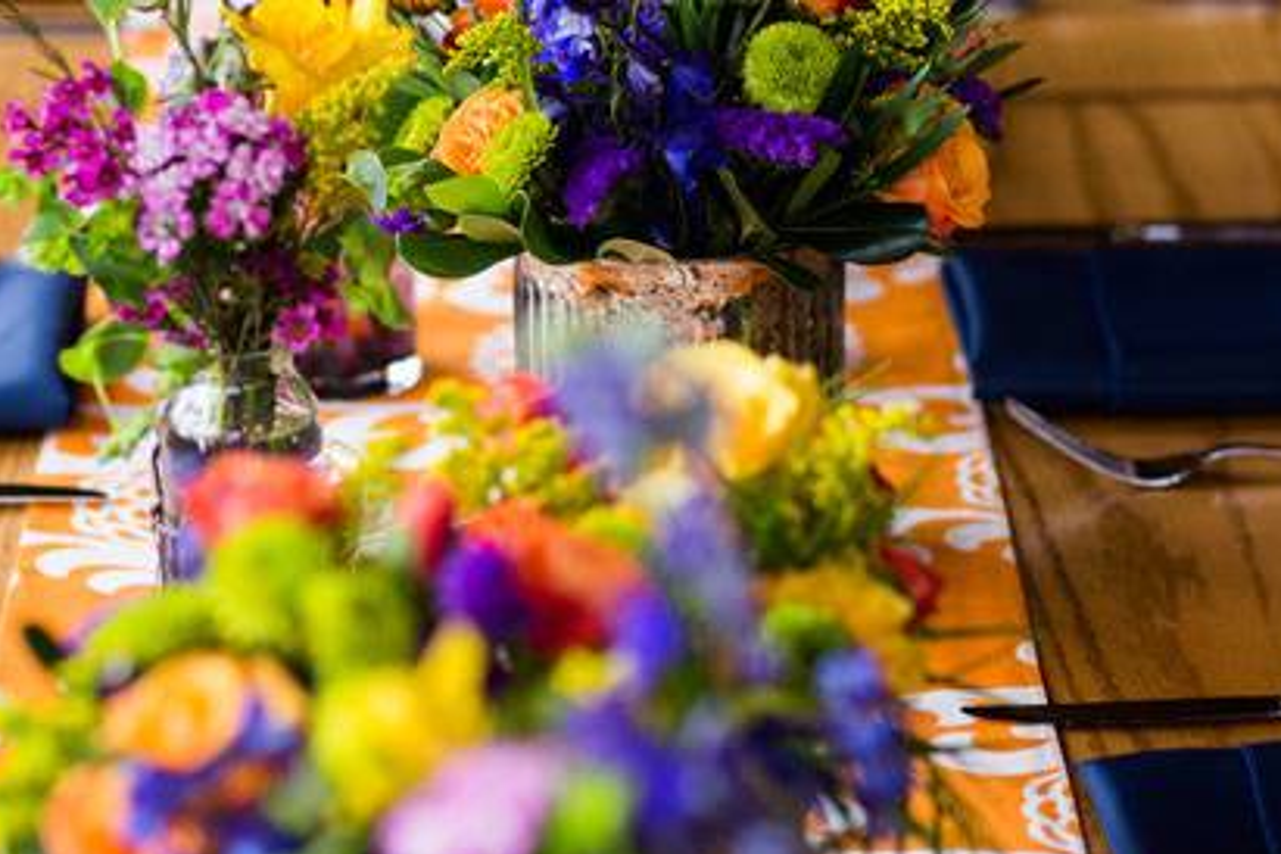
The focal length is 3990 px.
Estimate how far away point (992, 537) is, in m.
1.49
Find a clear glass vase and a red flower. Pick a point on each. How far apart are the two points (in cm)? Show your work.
Clear glass vase: at (681, 307), depth: about 142.2 cm
Red flower: at (559, 575), depth: about 97.6 cm
Difference in the image plane: about 10.6 cm
Depth difference = 142.2 - 97.6 = 44.6 cm
Distance = sqrt(difference in the image plane^2 + depth difference^2) = sqrt(10.6^2 + 44.6^2) = 45.8 cm
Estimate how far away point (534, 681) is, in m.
0.98
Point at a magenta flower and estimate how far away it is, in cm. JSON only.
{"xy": [472, 818], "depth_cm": 87.6}
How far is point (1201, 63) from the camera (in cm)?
207.4
